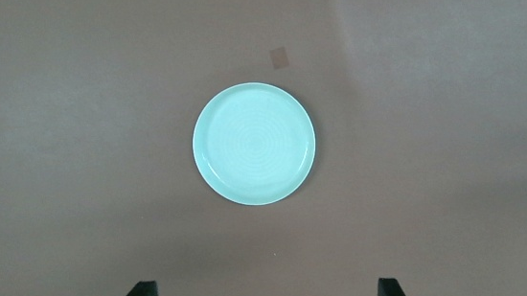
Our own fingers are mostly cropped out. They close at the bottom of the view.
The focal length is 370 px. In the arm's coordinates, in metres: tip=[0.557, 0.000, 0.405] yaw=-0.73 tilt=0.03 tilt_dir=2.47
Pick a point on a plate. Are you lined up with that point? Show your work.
Plate: at (253, 137)
Spot straight below the gripper: (296, 162)
Gap right in the image ≈ -0.065 m
Gap up in the image ≈ 0.040 m
Image right, in the arm's axes = (cos(yaw), sin(yaw)) = (cos(-0.73), sin(-0.73)) = (0.745, -0.667)
Image up, in the arm's axes = (-sin(yaw), cos(yaw)) = (0.667, 0.745)
Move = gap right × image right + gap up × image up = -0.065 × (0.745, -0.667) + 0.040 × (0.667, 0.745) = (-0.022, 0.073) m
Goal = tip + move = (0.557, 0.000) + (-0.022, 0.073) = (0.535, 0.073) m
Length of the move = √((-0.022)² + 0.073²) = 0.076 m
Lined up (within 0.02 m)? 0.076 ≥ 0.02, so no
